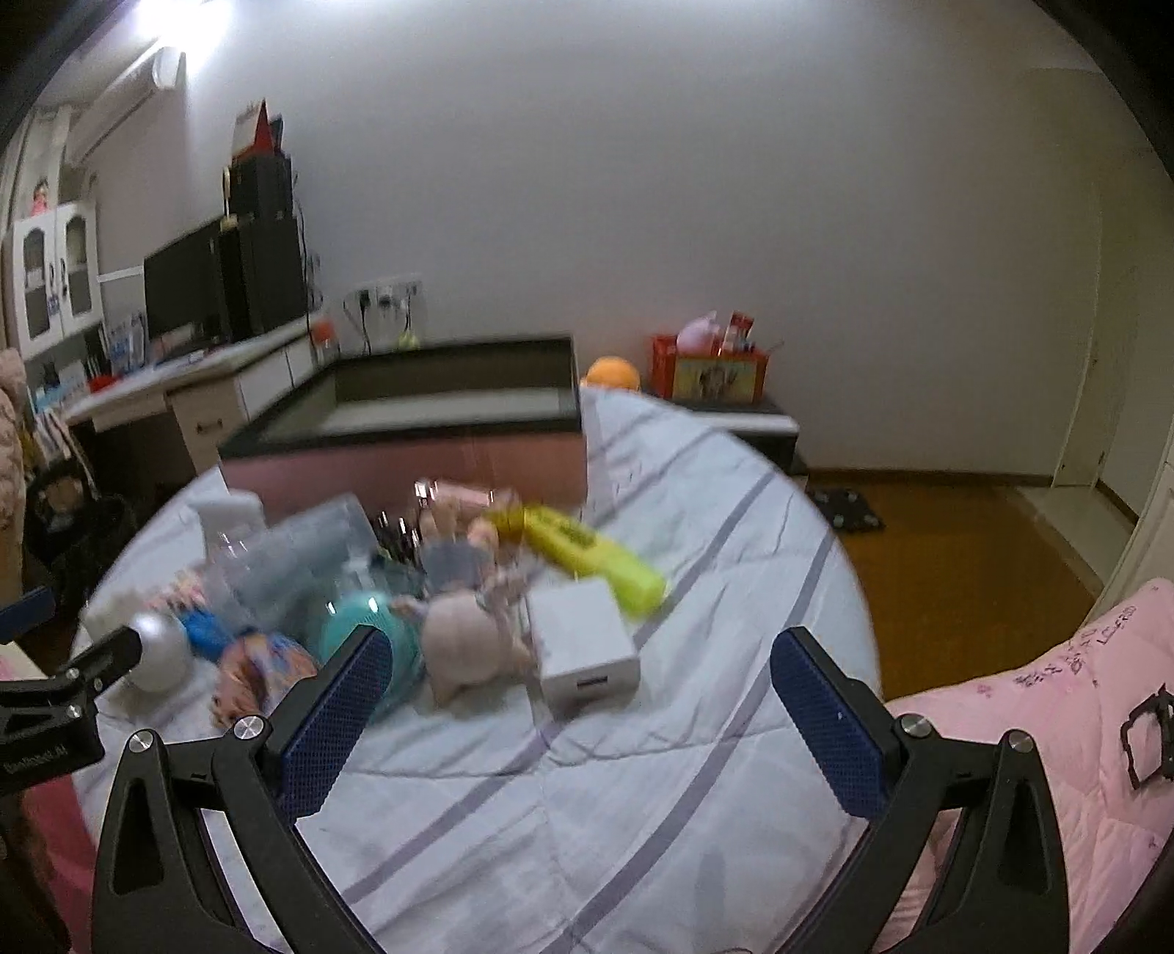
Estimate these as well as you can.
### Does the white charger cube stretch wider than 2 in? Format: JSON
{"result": false}

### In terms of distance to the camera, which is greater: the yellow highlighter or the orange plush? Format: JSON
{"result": "orange plush"}

